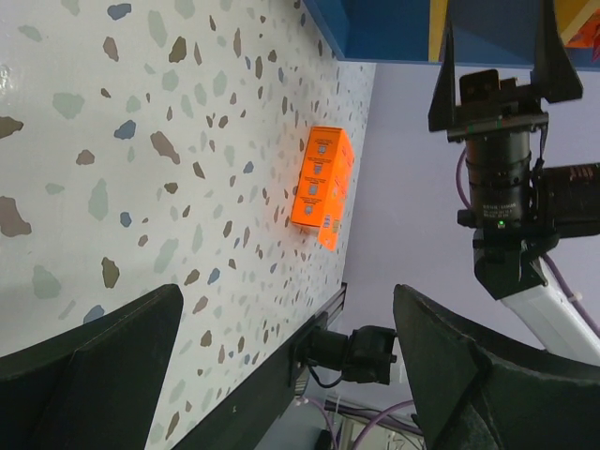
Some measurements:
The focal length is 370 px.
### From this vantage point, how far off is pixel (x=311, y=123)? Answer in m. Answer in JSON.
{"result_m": 0.483}

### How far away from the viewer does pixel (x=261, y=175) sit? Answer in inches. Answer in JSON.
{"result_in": 14.3}

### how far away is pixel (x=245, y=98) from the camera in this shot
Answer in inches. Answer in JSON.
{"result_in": 12.1}

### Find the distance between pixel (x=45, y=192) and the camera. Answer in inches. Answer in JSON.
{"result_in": 6.3}

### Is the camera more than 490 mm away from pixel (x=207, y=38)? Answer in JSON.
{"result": false}

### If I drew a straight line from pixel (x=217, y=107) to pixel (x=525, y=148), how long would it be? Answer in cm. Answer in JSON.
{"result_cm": 28.0}

